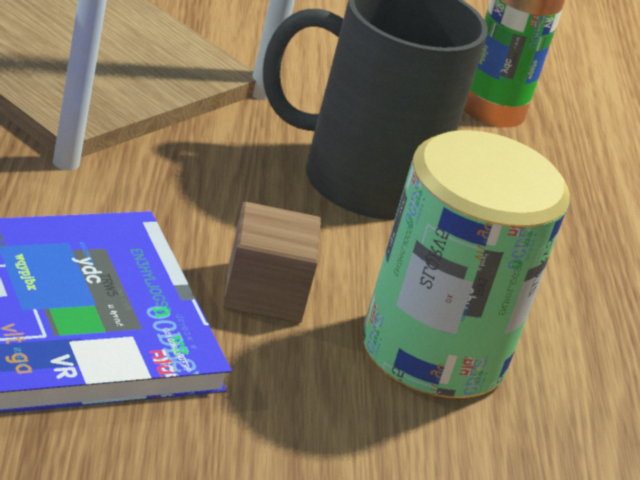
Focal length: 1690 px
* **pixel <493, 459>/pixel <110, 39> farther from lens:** pixel <110, 39>
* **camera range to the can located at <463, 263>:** 0.757 m
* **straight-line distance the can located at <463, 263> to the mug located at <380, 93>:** 0.153 m
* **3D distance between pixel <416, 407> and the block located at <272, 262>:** 0.097 m
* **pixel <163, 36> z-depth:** 1.010 m
